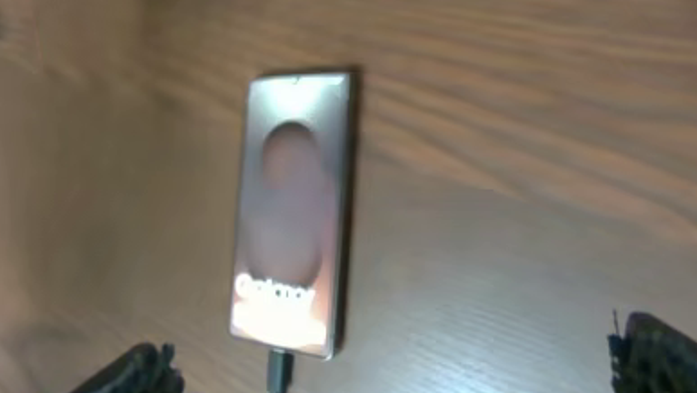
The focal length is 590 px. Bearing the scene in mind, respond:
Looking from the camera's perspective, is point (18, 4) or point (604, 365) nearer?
point (604, 365)

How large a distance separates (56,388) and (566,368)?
1.240 feet

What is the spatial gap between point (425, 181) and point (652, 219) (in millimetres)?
113

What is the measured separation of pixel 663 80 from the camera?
0.261 metres

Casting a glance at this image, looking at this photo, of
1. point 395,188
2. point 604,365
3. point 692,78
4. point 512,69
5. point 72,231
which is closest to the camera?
point 604,365

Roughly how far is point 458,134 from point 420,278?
0.262 feet

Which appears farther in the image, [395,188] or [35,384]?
[35,384]

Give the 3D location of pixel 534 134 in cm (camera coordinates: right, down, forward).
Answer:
(9.4, -3.1, 28.9)

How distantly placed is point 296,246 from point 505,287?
12.3cm

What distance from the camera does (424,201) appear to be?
317mm

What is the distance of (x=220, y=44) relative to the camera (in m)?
0.396

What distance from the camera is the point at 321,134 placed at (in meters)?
0.340

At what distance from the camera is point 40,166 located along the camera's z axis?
0.486m

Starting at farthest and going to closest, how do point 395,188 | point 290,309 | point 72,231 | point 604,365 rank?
point 72,231 → point 290,309 → point 395,188 → point 604,365

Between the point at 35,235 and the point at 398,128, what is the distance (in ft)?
1.082

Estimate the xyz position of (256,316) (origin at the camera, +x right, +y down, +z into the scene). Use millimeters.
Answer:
(-55, 72, 362)

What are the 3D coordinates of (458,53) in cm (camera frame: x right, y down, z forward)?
(6.0, -7.8, 31.1)

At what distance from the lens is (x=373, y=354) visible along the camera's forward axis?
1.076 ft

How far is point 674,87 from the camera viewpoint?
258 mm

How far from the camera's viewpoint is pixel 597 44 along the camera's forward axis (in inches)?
10.85

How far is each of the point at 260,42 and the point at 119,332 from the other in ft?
0.752

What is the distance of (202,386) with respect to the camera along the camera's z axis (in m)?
0.388
